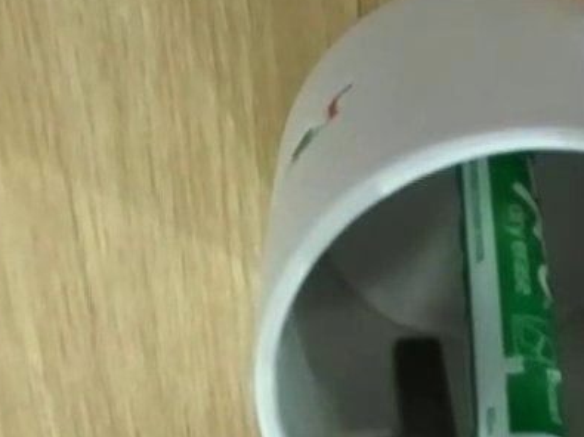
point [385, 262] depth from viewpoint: 9.8 inches
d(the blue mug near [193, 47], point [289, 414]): Not found
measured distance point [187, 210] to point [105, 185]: 0.8 inches
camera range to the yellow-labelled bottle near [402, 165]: Not found
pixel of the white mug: [445, 70]
